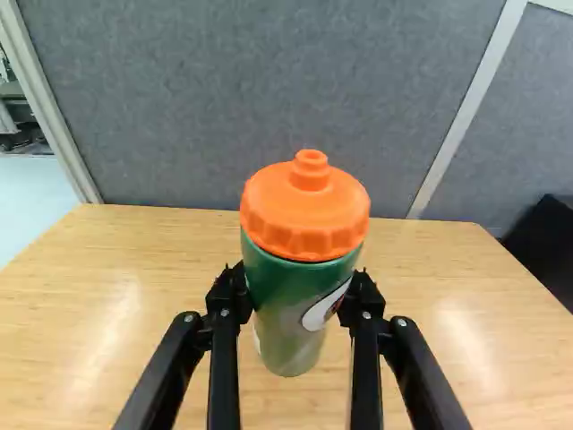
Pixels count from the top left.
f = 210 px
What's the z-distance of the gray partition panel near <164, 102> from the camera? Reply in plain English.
Roughly 41.7 cm from the viewpoint.
